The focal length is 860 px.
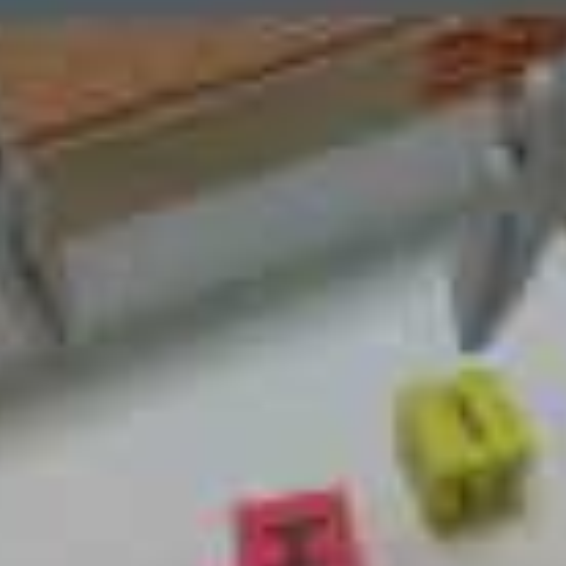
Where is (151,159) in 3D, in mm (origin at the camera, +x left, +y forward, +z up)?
(42, 280, 40)

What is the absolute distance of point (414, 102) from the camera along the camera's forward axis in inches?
12.06

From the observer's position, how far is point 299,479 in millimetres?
293

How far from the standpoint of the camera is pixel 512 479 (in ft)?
0.87

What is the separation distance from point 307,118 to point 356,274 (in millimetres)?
86

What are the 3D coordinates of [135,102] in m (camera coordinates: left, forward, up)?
(0.046, 0.272, 0.057)

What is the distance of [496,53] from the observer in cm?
30.7

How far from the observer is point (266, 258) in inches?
14.02

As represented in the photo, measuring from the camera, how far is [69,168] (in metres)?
0.27

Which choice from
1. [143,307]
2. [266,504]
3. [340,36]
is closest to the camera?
[266,504]

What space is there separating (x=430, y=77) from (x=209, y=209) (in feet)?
0.31

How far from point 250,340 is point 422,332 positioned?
0.07 meters

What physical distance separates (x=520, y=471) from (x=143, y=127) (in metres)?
0.16

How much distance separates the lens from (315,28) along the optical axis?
0.29 meters

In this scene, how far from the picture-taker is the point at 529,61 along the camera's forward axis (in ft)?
1.03

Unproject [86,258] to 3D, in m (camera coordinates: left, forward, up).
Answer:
(0.073, 0.320, 0.009)

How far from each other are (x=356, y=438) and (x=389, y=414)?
0.052ft

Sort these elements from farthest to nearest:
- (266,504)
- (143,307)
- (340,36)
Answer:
(143,307) → (340,36) → (266,504)

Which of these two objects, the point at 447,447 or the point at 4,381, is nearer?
the point at 447,447

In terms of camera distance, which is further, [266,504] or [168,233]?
[168,233]

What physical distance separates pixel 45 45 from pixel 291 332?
13.7 cm

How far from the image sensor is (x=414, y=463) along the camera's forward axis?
272mm
